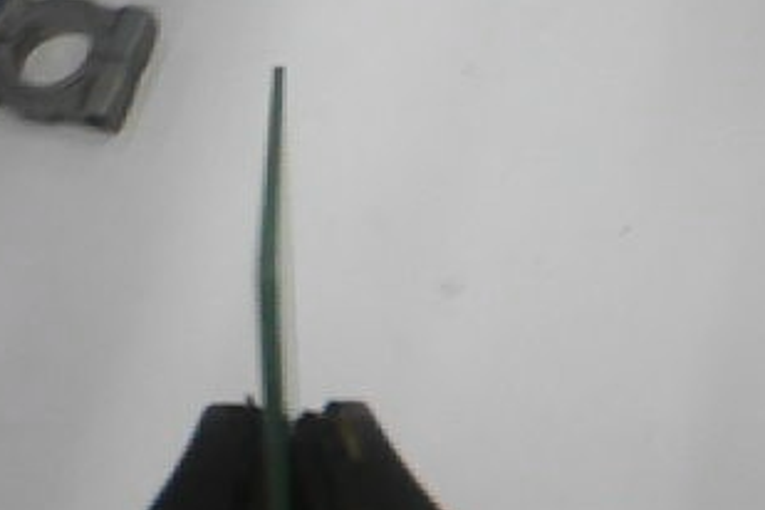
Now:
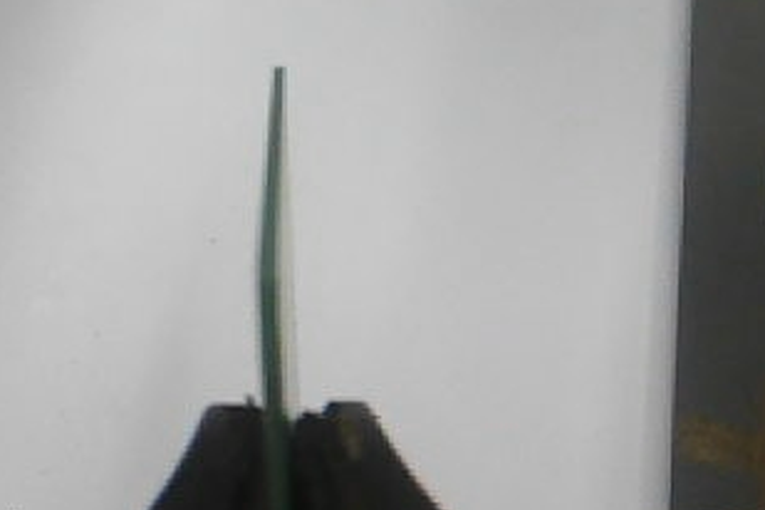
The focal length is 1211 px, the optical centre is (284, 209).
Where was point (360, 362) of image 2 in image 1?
[617, 188]
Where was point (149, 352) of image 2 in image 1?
[414, 174]
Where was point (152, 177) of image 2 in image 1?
[414, 15]
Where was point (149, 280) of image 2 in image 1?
[413, 110]
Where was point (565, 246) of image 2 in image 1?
out of view
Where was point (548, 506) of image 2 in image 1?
out of view
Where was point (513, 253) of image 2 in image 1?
out of view
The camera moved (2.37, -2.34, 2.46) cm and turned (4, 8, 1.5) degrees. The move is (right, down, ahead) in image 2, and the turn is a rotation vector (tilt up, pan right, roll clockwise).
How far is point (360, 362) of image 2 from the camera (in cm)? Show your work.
Match in image 1: (617, 188)
Lens distortion: small
With the camera's turn undone = (617, 188) rotated by (-4, -8, -1.5) degrees = (441, 266)
Parallax in y = 266 - 362 = -96 px
Pixels from centre = 266 - 209 = 57 px
Depth = (focal length * move down - pixels from centre * move ahead) / parallax = (1211 * (-2.34) - 57 * 2.46) / (-96) = (-2833.74 - 140.22) / (-96) = -2973.96 / (-96) = 31.0 cm
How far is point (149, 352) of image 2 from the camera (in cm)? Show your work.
Match in image 1: (414, 174)
Lens distortion: small
With the camera's turn undone = (414, 174) rotated by (-4, -8, -1.5) degrees = (245, 258)
Parallax in x = 245 - 149 = 96 px
Pixels from centre = 245 - 284 = -39 px
Depth = (focal length * move right - pixels from centre * move ahead) / parallax = (1211 * 2.37 - (-39) * 2.46) / 96 = (2870.07 - (-95.94)) / 96 = 2966.01 / 96 = 30.9 cm
